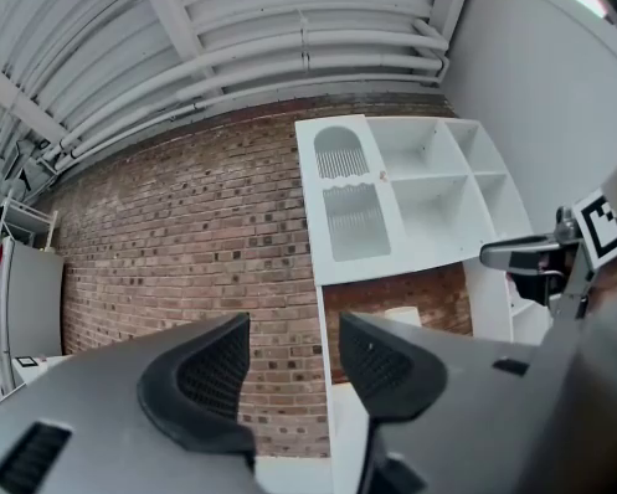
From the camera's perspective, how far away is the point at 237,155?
1032mm

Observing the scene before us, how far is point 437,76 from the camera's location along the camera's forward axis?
3.093 ft

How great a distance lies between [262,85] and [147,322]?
1.697 m

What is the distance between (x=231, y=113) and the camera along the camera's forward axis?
1.127 metres

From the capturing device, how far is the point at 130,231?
96.1 centimetres

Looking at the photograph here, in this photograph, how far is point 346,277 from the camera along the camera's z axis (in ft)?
1.793

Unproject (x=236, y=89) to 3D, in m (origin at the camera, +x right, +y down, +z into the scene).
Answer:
(-0.499, -1.099, 0.989)

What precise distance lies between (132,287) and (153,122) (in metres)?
1.229

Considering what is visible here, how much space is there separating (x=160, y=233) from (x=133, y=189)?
1.794 feet

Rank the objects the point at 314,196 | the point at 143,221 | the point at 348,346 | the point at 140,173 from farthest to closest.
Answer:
the point at 140,173, the point at 143,221, the point at 314,196, the point at 348,346

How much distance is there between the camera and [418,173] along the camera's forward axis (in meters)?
0.887

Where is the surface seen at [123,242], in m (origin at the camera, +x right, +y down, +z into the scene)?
(-1.250, 0.014, 0.948)

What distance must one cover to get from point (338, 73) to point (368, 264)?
51.22 inches

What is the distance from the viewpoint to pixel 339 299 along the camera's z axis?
84.8 cm

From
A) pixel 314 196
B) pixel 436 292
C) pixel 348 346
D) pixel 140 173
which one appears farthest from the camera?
pixel 140 173

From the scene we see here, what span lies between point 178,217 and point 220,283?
1.622 ft

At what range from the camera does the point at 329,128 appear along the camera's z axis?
26.00 inches

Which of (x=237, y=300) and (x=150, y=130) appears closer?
(x=237, y=300)

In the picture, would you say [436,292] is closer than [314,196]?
No

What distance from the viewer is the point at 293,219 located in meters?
0.934

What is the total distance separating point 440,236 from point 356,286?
1.538 feet

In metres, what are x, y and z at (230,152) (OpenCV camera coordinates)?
(-0.499, -0.601, 1.040)

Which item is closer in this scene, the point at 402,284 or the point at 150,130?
the point at 402,284
